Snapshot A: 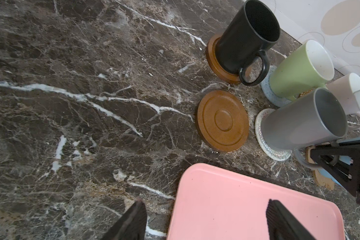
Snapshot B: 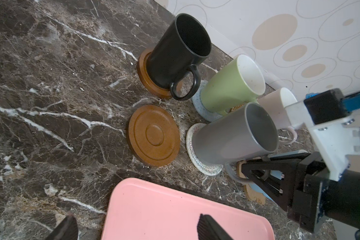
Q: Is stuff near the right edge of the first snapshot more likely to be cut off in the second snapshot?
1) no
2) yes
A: 1) no
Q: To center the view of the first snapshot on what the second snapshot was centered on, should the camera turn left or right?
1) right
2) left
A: 1) right
